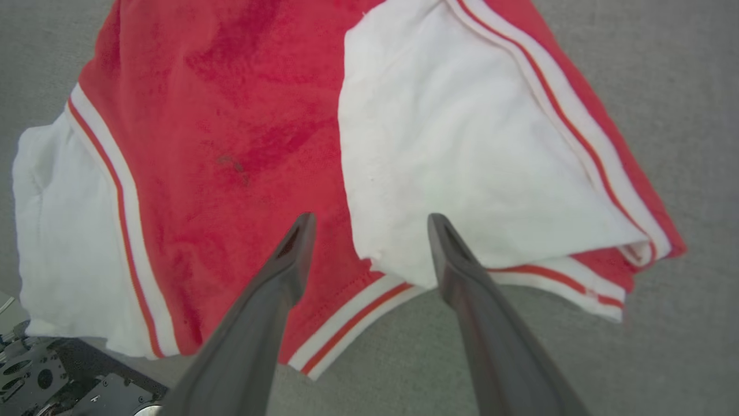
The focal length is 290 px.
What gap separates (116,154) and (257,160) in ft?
0.261

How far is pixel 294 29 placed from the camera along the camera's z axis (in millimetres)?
152

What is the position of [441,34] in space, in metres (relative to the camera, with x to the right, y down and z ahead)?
(0.038, -0.087, 0.142)

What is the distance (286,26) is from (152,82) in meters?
0.083

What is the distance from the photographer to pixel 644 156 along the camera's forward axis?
0.127 meters

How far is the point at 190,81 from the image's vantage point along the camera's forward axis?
0.495 feet

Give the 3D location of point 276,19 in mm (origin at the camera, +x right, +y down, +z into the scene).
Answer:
(-50, -101, 152)

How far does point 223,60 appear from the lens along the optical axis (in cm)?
15.2

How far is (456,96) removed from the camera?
0.456 feet

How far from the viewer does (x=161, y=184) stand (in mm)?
150

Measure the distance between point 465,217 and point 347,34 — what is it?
4.46 inches

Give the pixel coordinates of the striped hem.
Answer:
[357,305]

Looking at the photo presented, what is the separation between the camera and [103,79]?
160mm

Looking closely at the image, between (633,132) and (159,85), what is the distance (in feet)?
0.815

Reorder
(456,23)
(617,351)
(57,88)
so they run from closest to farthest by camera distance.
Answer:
(617,351) → (456,23) → (57,88)

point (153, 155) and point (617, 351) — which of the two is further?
point (153, 155)

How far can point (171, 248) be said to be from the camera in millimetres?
144

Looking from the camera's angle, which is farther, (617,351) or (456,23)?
(456,23)
